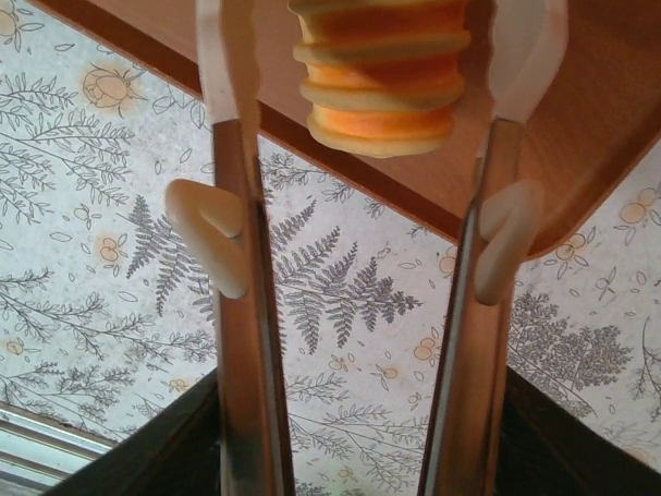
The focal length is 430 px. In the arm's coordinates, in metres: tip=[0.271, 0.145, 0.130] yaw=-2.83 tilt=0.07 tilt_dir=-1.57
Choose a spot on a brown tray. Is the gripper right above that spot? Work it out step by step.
Brown tray: pixel (625, 82)
Going straight down, the gripper lands at: (350, 205)
Error right in the picture ~ 0.119 m
Error up in the picture ~ 0.056 m
Picture right, in the arm's axes = (cos(yaw), sin(yaw)) = (cos(-2.83), sin(-2.83)) = (-0.952, -0.307)
Picture up, in the arm's axes = (-sin(yaw), cos(yaw)) = (0.307, -0.952)
Move = error right * picture right + error up * picture up = 0.119 * (-0.952, -0.307) + 0.056 * (0.307, -0.952) = (-0.096, -0.090) m
Target = tip + move = (0.271, 0.145) + (-0.096, -0.090) = (0.175, 0.055) m
Distance to move = sqrt((-0.096)**2 + (-0.090)**2) = 0.132 m
Lined up (within 0.02 m)? 0.132 >= 0.02, so no
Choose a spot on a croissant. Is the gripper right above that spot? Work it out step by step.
Croissant: pixel (386, 37)
Going straight down, the gripper lands at: (350, 205)
Error right in the picture ~ 0.012 m
Error up in the picture ~ 0.073 m
Picture right, in the arm's axes = (cos(yaw), sin(yaw)) = (cos(-2.83), sin(-2.83)) = (-0.952, -0.307)
Picture up, in the arm's axes = (-sin(yaw), cos(yaw)) = (0.307, -0.952)
Move = error right * picture right + error up * picture up = 0.012 * (-0.952, -0.307) + 0.073 * (0.307, -0.952) = (0.011, -0.073) m
Target = tip + move = (0.271, 0.145) + (0.011, -0.073) = (0.282, 0.072) m
Distance to move = sqrt(0.011**2 + (-0.073)**2) = 0.074 m
Lined up (within 0.02 m)? 0.074 >= 0.02, so no
